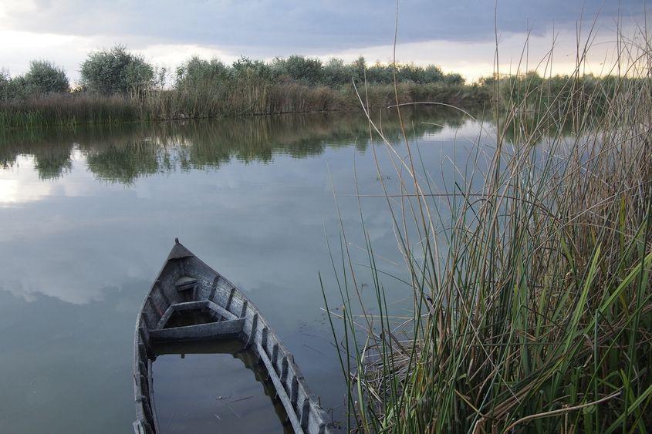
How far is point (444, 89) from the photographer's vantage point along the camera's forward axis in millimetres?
29547

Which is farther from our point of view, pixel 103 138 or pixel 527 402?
pixel 103 138

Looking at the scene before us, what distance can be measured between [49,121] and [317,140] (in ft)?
29.8

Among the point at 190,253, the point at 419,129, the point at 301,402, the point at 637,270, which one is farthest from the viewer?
the point at 419,129

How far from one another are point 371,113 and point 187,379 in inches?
898

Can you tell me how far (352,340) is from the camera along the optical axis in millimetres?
3668

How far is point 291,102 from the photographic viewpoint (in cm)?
2422

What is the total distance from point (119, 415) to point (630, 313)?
2.73 m

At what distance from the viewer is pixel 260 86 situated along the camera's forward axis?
75.4ft

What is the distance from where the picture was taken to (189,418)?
10.2 feet

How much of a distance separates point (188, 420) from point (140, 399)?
19.8 inches

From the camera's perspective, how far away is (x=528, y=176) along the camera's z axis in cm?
174

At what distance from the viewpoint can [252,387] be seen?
3.45 meters

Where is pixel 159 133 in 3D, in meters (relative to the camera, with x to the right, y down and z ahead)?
(-4.99, -2.49, 17.02)

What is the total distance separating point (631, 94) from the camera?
229cm

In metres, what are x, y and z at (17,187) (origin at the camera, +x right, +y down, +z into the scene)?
(-5.26, -0.50, 9.68)

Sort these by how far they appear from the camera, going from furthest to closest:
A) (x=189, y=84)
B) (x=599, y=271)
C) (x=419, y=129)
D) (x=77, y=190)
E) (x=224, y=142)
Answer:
1. (x=189, y=84)
2. (x=419, y=129)
3. (x=224, y=142)
4. (x=77, y=190)
5. (x=599, y=271)

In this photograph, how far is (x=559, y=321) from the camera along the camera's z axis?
168 centimetres

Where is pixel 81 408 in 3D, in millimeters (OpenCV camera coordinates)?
(-1418, 1114, 3295)

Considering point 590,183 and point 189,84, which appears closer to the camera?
point 590,183

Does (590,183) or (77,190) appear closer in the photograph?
(590,183)

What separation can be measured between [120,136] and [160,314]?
525 inches

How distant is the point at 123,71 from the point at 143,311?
2459 centimetres
